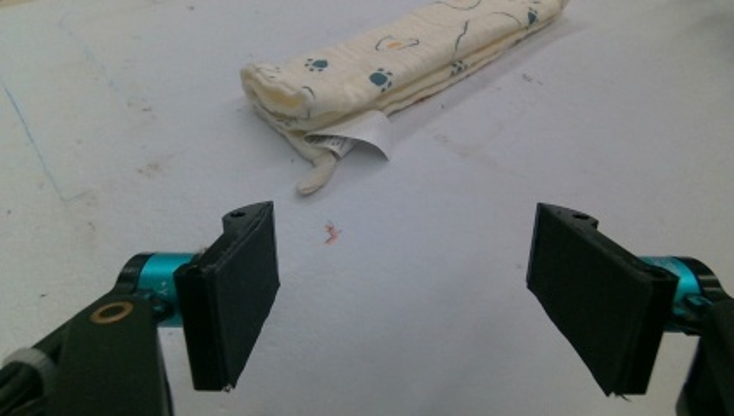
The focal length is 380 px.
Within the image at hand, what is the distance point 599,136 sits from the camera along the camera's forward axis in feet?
0.76

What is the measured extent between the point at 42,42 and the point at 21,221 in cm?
18.5

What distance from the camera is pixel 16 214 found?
18.1 cm

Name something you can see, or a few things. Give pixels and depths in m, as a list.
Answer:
- white tag (360, 136): 0.205 m

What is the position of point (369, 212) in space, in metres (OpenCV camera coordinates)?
(0.001, 0.002, 0.188)

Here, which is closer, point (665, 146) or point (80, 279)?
point (80, 279)

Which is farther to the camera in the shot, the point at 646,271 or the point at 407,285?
the point at 407,285

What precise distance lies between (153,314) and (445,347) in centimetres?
11.4

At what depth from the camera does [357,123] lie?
0.21m

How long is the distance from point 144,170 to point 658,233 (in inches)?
10.57

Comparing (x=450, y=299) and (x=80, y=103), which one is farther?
(x=80, y=103)

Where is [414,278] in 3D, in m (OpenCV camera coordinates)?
(0.021, 0.031, 0.166)

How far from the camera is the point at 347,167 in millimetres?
208

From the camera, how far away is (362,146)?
0.22m

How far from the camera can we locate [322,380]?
5.45 inches

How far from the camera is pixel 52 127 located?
0.22m

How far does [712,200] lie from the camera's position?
0.664ft

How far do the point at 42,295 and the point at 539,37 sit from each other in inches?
14.36
